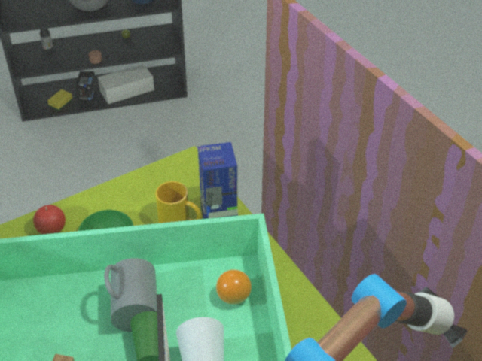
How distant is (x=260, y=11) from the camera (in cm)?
402.3

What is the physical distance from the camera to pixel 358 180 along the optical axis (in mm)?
1722

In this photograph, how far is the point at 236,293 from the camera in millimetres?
1541

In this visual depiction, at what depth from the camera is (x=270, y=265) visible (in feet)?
4.953

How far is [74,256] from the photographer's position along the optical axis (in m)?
1.605

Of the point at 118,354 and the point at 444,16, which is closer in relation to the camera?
the point at 118,354

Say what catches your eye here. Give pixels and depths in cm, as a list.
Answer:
- cup (145, 335): 146.0 cm
- mug (175, 209): 167.5 cm

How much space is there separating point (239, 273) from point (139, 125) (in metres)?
1.933

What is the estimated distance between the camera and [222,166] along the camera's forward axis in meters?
1.600

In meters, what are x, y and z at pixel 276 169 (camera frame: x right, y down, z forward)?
(0.096, -0.029, 2.076)

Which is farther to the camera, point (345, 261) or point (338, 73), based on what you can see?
point (345, 261)

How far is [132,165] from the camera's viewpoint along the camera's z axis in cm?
321.3

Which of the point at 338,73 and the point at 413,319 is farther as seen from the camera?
the point at 338,73

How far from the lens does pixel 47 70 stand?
3273 millimetres

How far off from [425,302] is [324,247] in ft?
2.519

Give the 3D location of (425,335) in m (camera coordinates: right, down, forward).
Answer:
(0.411, 0.346, 1.725)

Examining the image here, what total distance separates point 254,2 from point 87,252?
2.737 meters

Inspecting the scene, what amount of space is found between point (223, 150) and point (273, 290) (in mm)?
335
